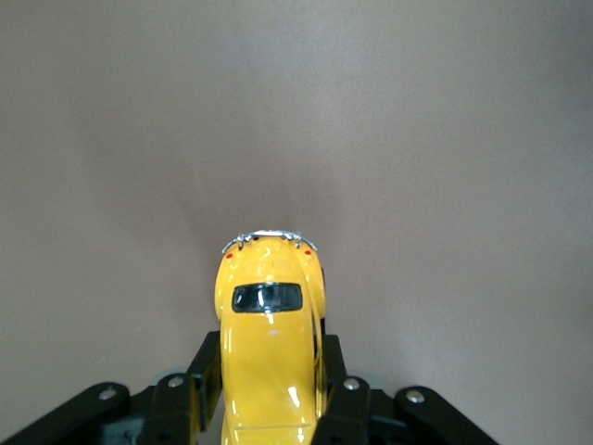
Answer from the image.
depth at the spot at pixel (530, 297) (centimeters)	21
nearer the camera, the spot at pixel (409, 16) or the spot at pixel (325, 383)	spot at pixel (325, 383)
sensor-to-spot at pixel (147, 216) distance (centimeters)	22
